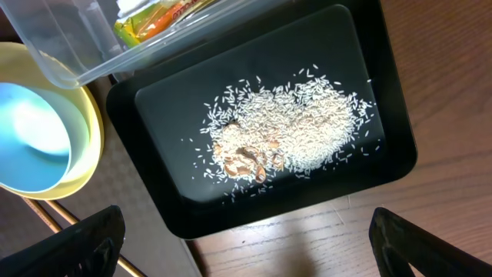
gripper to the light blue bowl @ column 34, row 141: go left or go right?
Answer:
Going by the photo, left.
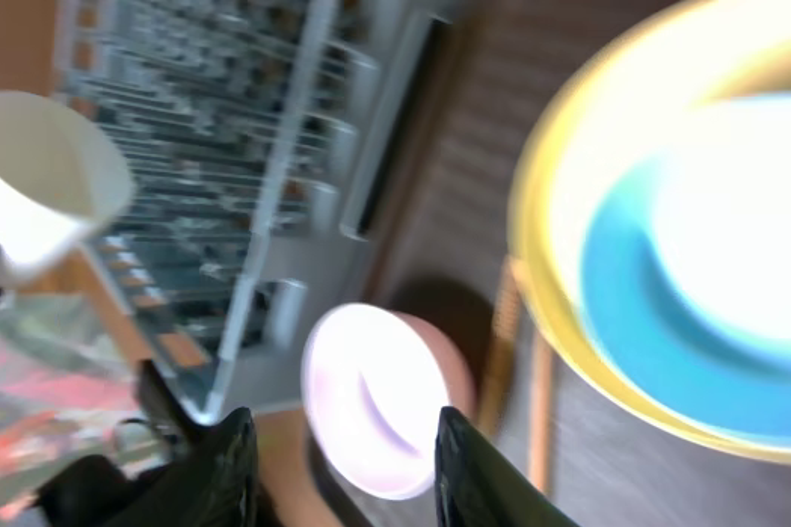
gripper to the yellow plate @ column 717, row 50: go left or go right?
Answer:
Going by the photo, right.
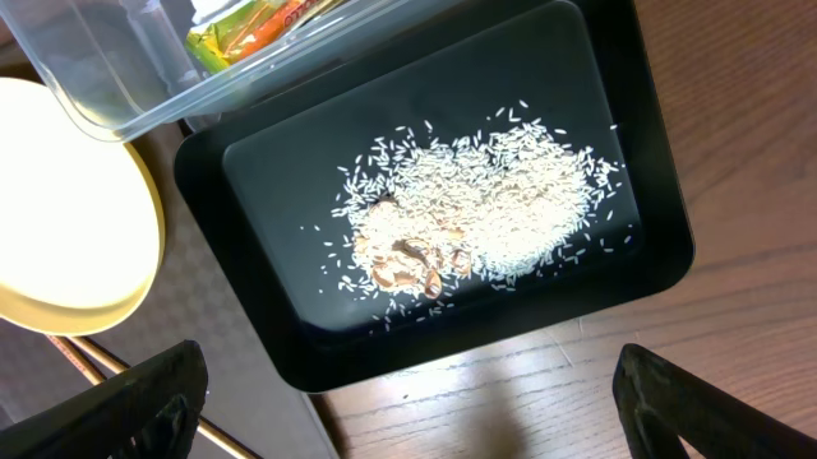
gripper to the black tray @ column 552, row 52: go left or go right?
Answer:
Going by the photo, right.
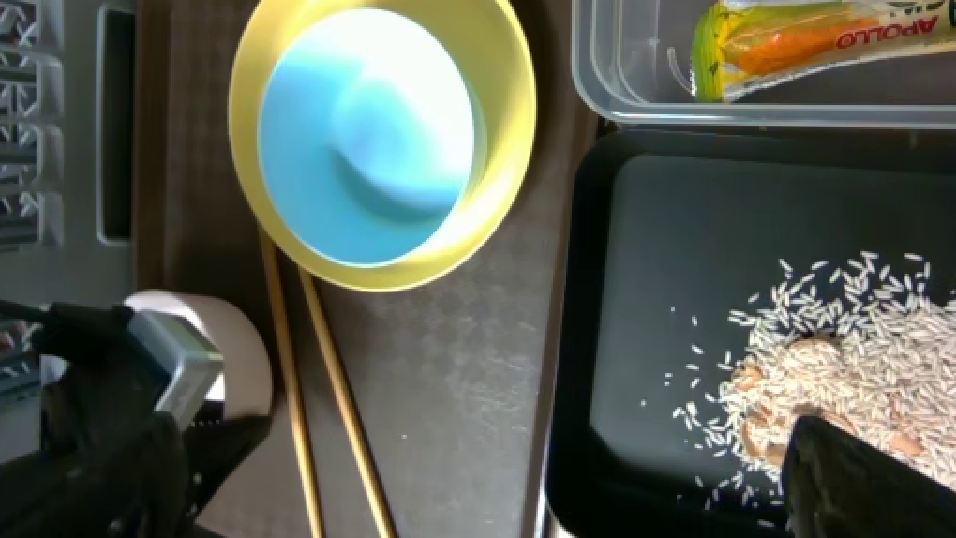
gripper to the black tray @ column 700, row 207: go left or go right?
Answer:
Going by the photo, right.
